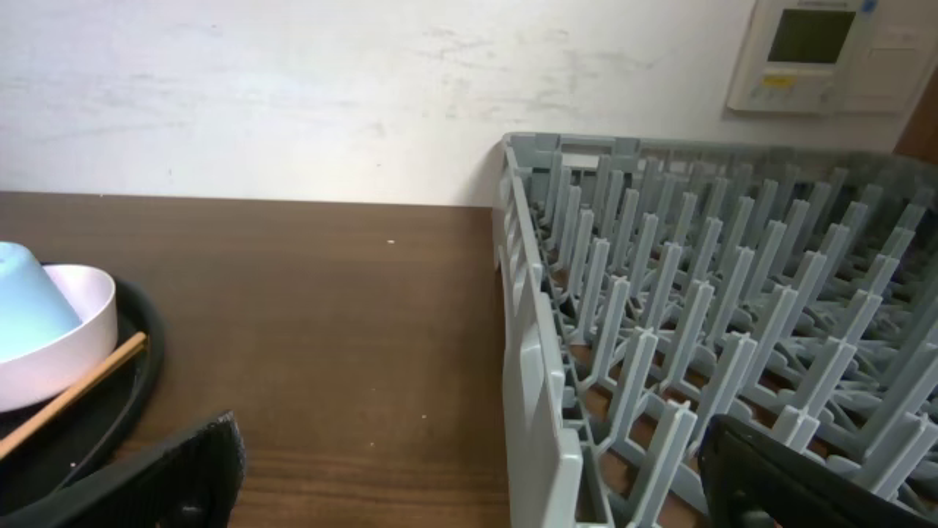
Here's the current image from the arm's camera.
<question>How much more forward travel do the fingers need to be level with the light blue cup?</question>
<answer>About 189 mm</answer>
<question>Sideways adjustment for the light blue cup?</question>
<answer>278 mm left</answer>
